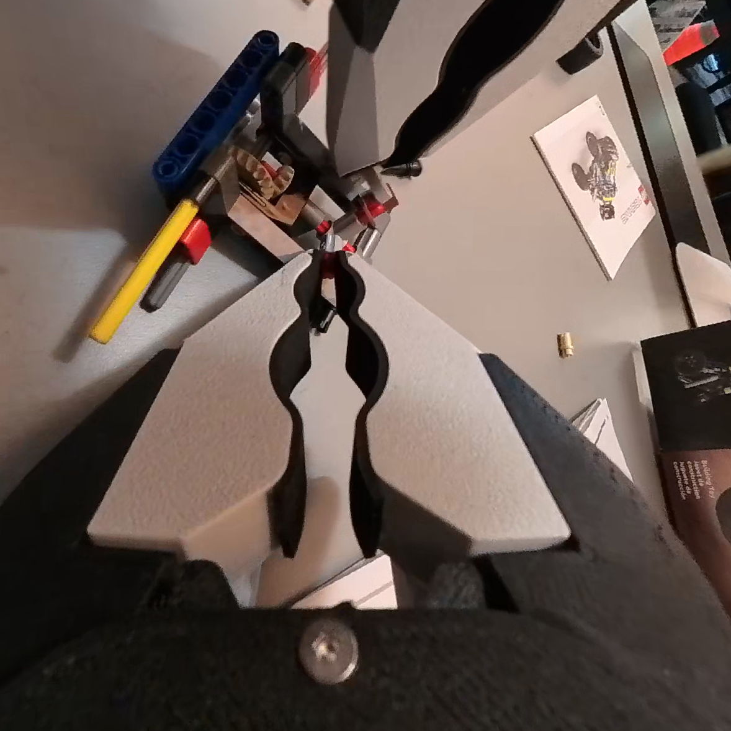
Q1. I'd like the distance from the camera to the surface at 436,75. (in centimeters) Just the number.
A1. 10.2

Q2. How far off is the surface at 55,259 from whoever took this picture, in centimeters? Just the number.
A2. 11.2

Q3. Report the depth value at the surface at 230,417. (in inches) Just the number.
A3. 3.2

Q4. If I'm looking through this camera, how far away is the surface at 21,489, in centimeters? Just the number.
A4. 6.8

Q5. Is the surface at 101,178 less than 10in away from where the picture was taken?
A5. Yes.

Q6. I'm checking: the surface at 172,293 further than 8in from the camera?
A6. No.

